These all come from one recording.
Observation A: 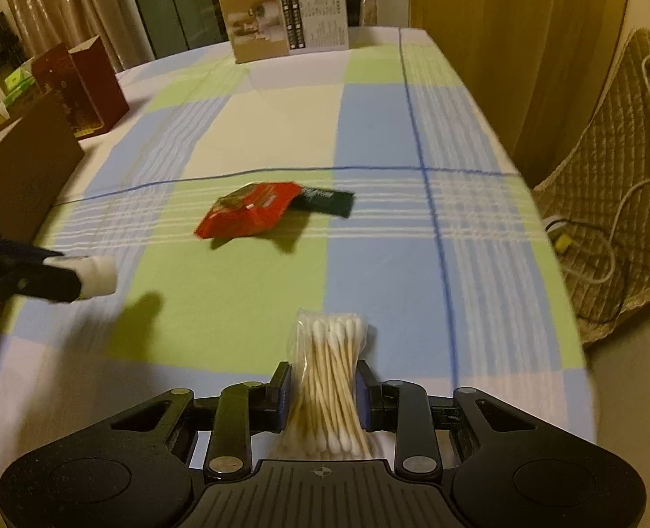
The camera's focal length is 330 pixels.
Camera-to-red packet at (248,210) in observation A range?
8.0 inches
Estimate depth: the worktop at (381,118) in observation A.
11.6 inches
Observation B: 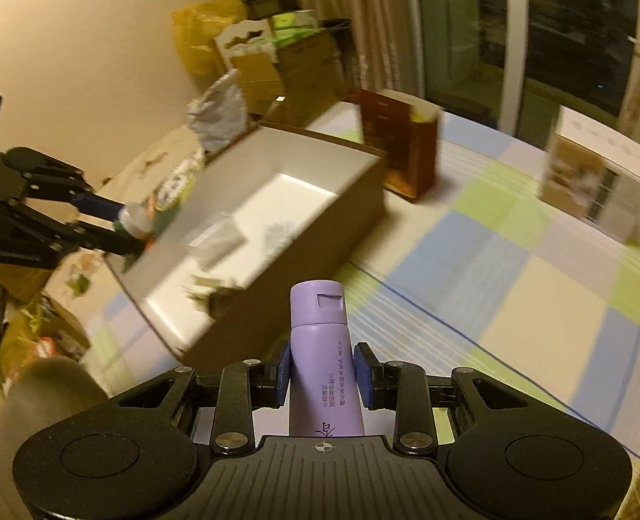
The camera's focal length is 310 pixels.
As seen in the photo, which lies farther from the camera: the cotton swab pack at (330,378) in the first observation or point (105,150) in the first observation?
point (105,150) in the first observation
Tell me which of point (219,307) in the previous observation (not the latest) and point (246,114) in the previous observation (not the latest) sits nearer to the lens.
point (219,307) in the previous observation (not the latest)
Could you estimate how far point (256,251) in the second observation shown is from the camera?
17.2 inches
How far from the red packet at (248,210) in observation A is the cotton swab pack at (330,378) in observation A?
4.7 inches
